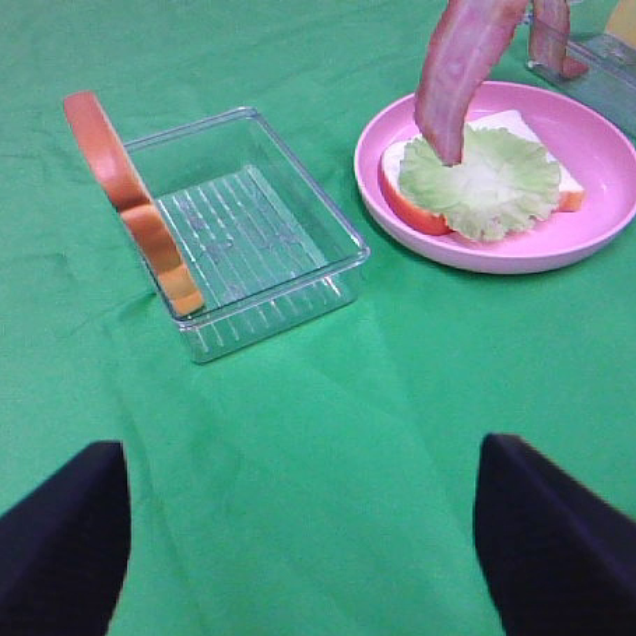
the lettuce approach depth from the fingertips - 388 millimeters
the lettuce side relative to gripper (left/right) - right
